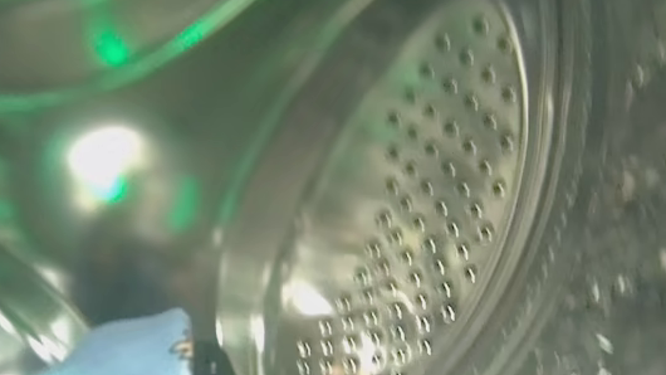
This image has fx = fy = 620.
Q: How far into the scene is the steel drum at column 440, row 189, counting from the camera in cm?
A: Estimated at 38.4 centimeters.
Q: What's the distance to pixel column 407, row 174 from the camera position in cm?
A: Roughly 37.5 centimeters from the viewpoint.
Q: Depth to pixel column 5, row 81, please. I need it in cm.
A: Pixel column 5, row 81 sits about 27.9 centimeters away.
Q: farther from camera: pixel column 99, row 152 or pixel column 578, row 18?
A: It's pixel column 578, row 18.
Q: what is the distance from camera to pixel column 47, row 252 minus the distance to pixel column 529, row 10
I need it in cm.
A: I'd say -6.7 centimeters.
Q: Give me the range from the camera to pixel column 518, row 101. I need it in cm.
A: 38.4 centimeters, roughly.
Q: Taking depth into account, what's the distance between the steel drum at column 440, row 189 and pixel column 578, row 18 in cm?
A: 10.9 centimeters or so.
